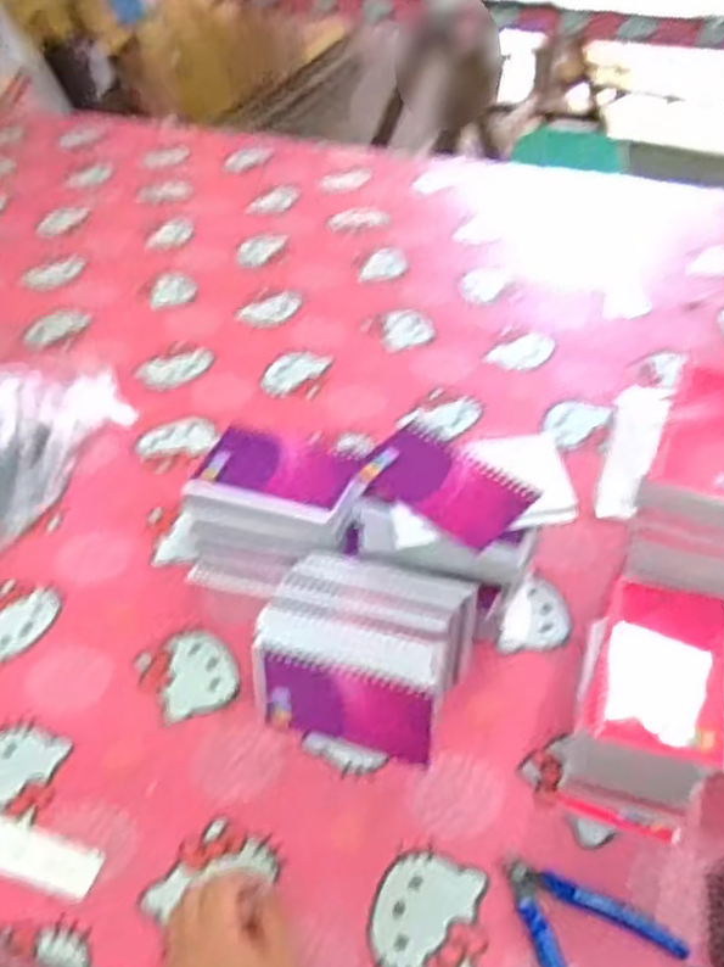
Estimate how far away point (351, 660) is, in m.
0.581
